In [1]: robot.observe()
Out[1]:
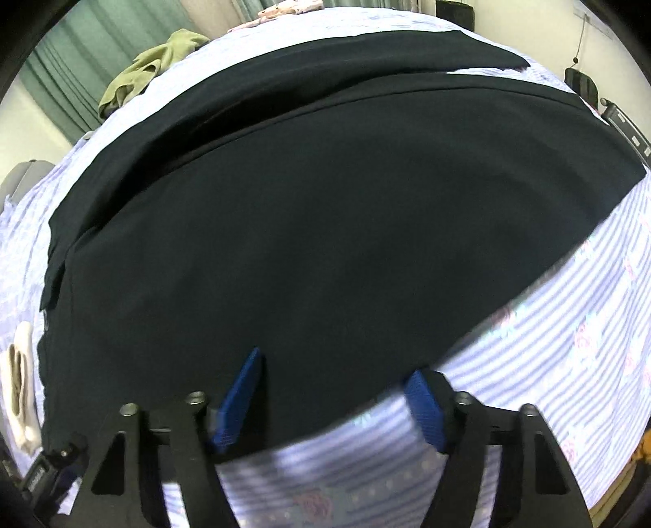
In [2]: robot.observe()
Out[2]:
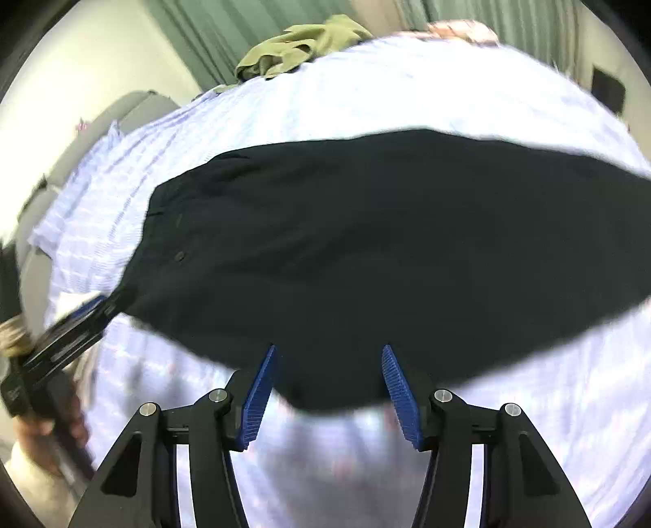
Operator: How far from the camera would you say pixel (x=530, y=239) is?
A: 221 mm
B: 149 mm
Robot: B
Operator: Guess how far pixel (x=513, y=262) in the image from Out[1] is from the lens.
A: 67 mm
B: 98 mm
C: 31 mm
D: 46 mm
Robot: B
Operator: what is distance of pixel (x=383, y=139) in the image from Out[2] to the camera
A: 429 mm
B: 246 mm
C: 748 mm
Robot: B
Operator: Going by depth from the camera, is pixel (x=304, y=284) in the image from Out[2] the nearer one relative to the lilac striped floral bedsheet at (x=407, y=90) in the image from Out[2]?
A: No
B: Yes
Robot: B
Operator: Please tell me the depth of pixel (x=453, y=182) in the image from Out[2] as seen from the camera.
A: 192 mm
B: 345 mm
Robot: A
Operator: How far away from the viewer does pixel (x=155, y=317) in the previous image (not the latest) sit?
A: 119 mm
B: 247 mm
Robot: A
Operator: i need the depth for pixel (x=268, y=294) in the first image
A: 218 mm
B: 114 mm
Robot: B
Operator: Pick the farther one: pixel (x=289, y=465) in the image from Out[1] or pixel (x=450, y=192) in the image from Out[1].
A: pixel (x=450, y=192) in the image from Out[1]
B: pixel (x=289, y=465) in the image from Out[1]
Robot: A
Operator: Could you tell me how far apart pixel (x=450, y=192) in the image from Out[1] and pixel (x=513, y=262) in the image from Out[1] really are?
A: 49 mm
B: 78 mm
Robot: A
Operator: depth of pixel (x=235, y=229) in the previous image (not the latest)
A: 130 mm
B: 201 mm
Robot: A
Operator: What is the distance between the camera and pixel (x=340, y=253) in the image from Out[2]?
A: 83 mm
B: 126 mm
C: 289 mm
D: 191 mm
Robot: D
